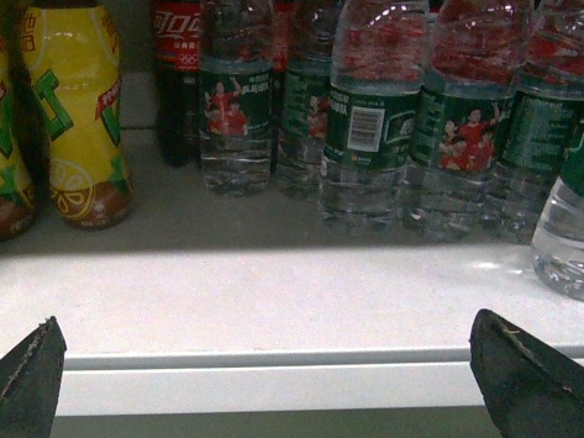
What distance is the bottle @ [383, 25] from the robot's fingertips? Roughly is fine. The gap is 11 inches.
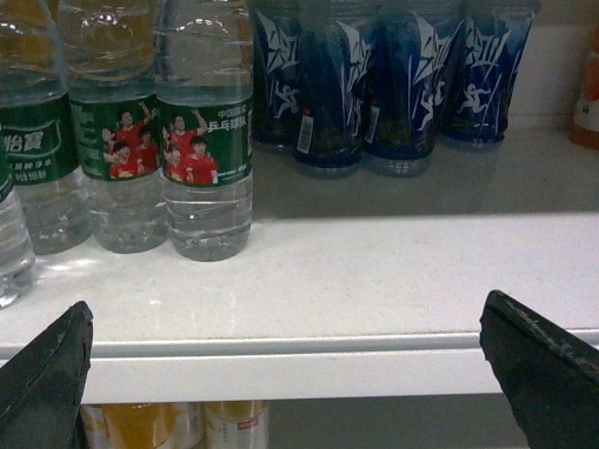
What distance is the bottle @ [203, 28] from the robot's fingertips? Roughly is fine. The gap is 8 inches.
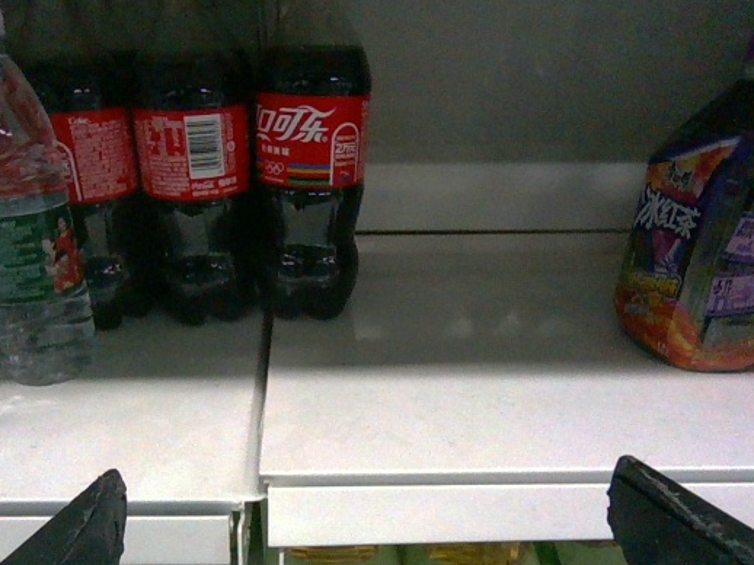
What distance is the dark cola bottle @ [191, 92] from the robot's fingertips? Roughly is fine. The gap is 13 inches.
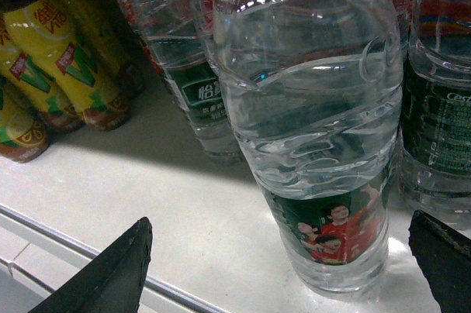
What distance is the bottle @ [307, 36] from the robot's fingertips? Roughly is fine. The gap is 2 inches.
